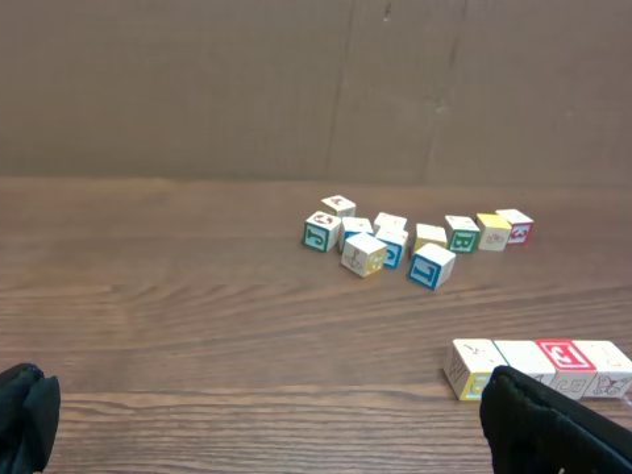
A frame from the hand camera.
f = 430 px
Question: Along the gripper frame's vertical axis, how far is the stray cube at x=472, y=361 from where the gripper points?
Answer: It's 13.1 centimetres down in the gripper's frame.

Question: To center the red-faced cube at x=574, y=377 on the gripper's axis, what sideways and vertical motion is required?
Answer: Shift 21.8 centimetres right and 14.1 centimetres down.

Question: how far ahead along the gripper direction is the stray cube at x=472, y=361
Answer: That'd be 15.3 centimetres.

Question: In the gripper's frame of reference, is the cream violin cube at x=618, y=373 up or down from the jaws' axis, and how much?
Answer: It's 13.8 centimetres down.

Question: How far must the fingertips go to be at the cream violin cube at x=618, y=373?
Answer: It's 32.1 centimetres.

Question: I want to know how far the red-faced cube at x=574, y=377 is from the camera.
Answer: I'd estimate 28.9 centimetres.

